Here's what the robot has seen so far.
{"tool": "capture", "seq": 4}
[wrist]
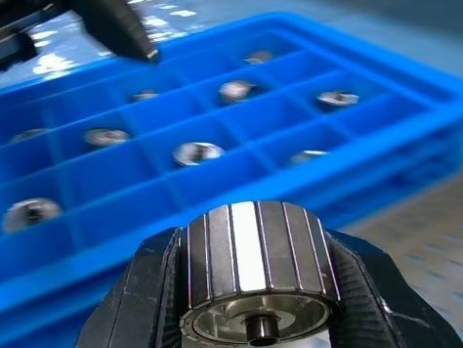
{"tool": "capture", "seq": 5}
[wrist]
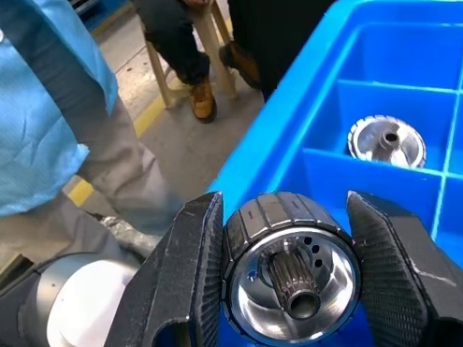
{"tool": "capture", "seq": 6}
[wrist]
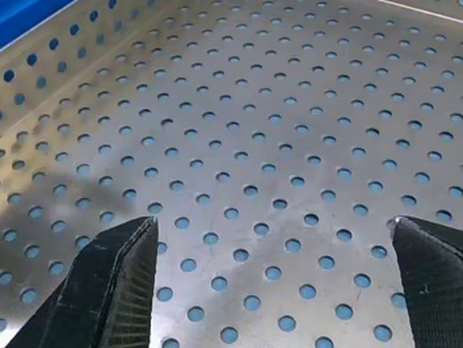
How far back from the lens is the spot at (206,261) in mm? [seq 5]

Relative to the camera, the spot at (206,261) sits at a depth of 72mm.

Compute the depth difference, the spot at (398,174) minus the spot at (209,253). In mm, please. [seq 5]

Depth-wise, the spot at (398,174) exceeds the spot at (209,253) by 66mm.

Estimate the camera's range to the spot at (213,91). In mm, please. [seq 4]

In camera coordinates, the spot at (213,91) has a depth of 309mm.

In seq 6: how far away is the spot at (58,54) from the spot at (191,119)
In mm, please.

The spot at (191,119) and the spot at (58,54) sit about 82mm from each other.

